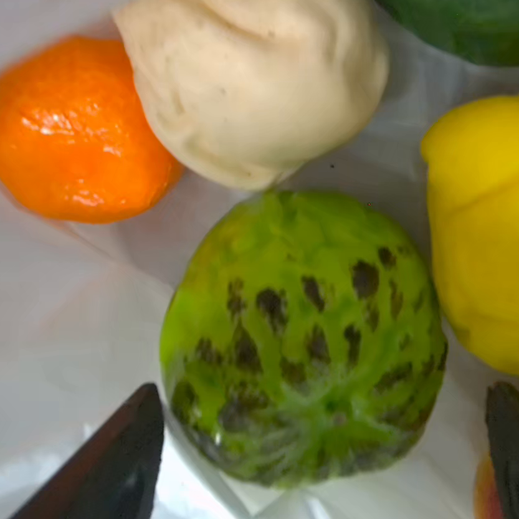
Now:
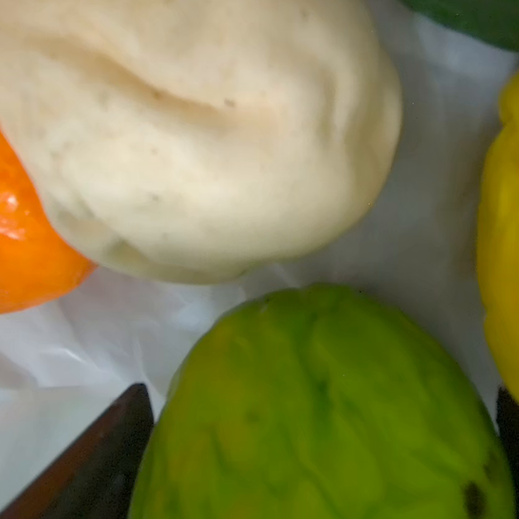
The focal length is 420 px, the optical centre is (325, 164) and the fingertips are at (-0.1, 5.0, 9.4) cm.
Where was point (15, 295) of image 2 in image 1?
[108, 204]
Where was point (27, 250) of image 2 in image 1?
[122, 166]
